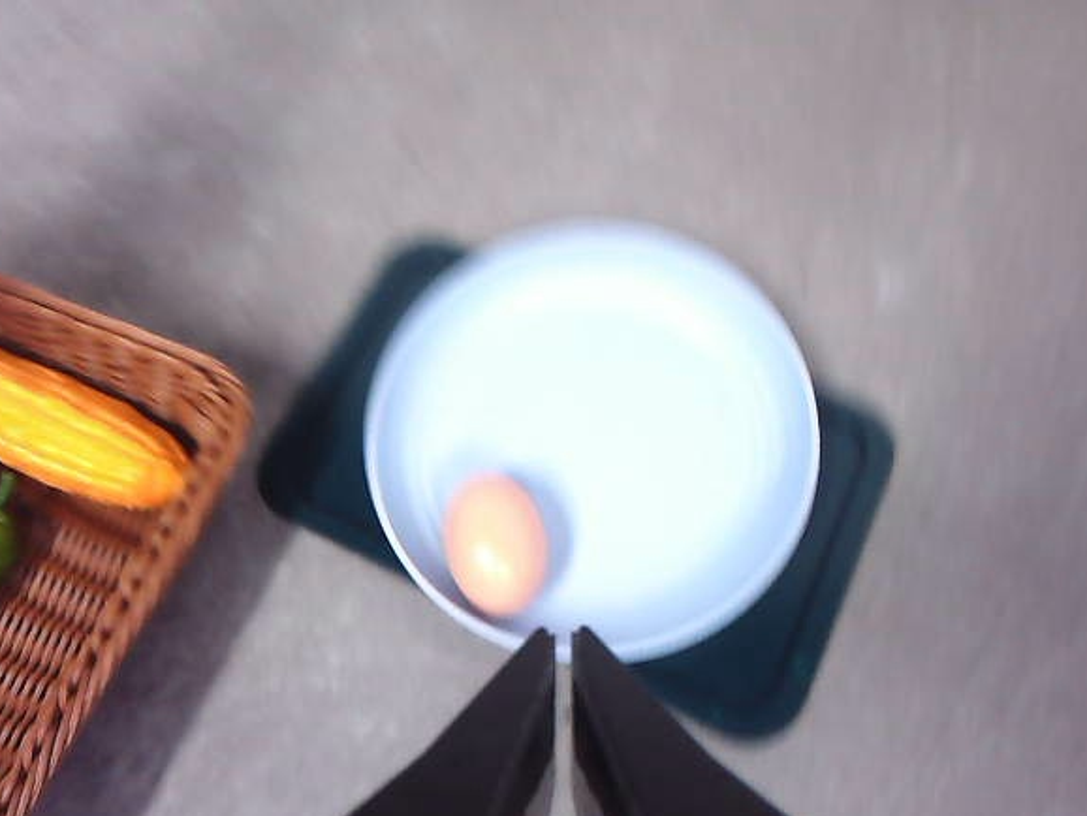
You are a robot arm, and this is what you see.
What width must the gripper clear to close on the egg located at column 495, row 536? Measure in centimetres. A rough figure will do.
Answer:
About 4 centimetres.
